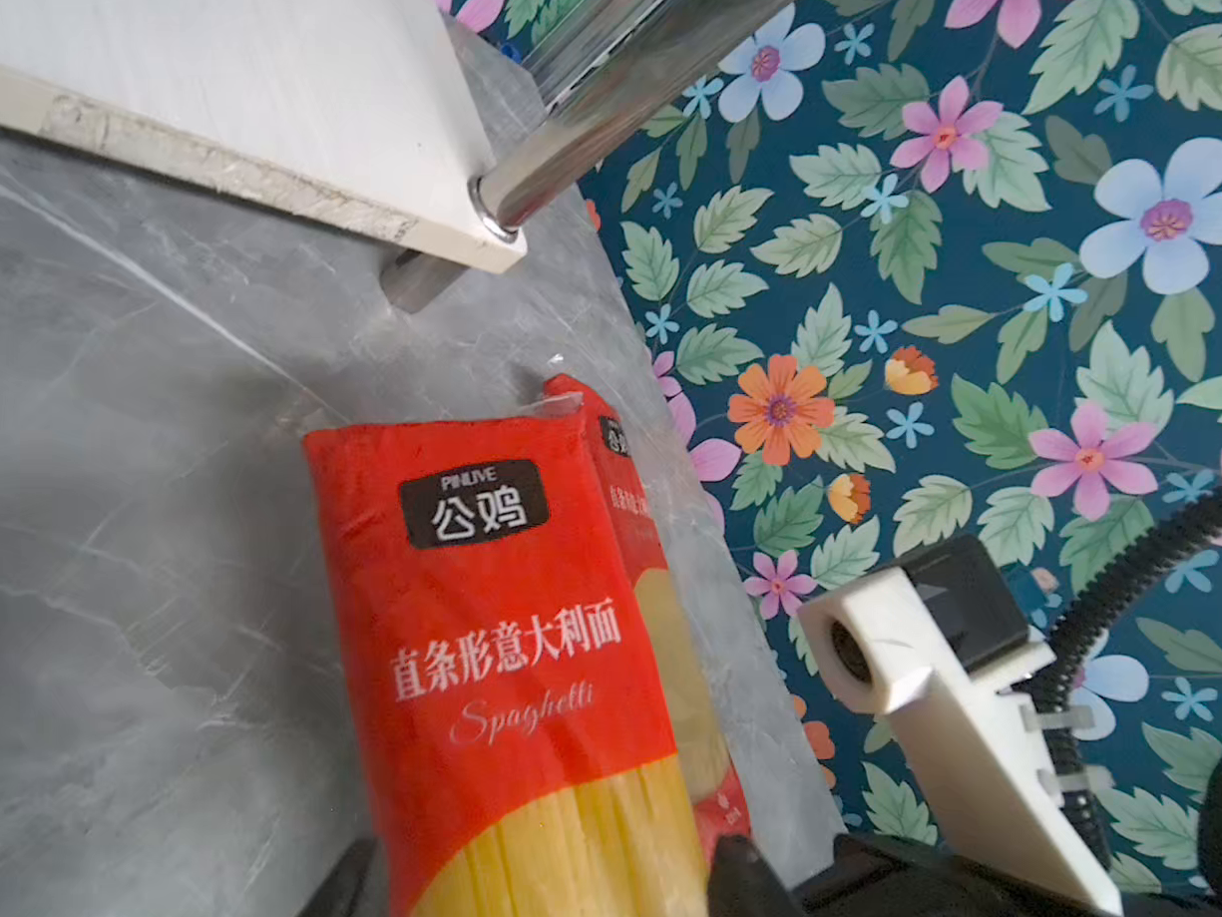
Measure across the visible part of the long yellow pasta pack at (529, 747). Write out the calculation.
True size ≈ 8.1 cm
Edge pixels: (367, 777), (669, 723)
Size in the image = sqrt((669 - 367)^2 + (777 - 723)^2) = 307 px
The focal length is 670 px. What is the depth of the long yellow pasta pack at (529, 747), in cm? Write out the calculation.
Depth = focal length * true size / size in the image = 670 * 8.1 / 307 = 17.7 cm
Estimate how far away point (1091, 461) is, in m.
0.474
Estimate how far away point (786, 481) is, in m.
0.589
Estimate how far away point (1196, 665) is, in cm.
45.4
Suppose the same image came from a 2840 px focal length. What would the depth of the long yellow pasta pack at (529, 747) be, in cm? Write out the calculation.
Depth = focal length * true size / size in the image = 2840 * 8.1 / 307 = 74.9 cm
